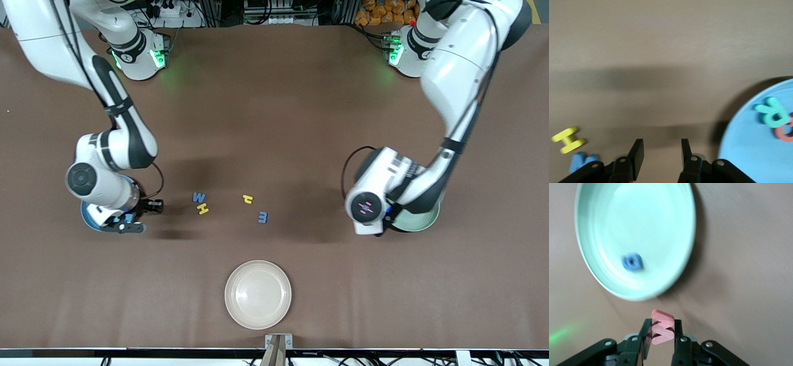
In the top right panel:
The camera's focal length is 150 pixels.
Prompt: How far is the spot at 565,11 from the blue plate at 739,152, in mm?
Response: 282 mm

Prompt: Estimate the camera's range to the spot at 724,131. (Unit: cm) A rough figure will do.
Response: 20 cm

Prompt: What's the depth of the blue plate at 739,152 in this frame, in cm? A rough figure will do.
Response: 19 cm

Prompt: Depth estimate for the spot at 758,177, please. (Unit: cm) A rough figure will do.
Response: 20 cm

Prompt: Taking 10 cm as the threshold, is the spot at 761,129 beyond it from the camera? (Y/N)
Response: Y

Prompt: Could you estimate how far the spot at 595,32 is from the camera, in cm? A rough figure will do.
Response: 18 cm

